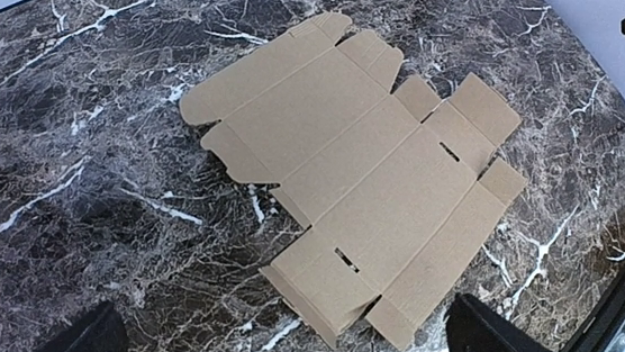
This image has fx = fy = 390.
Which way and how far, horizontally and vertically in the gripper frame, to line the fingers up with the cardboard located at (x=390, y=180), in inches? right 4.3 in, down 4.9 in
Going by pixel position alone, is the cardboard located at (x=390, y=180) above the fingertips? yes
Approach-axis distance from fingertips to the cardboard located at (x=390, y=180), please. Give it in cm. 26.1 cm
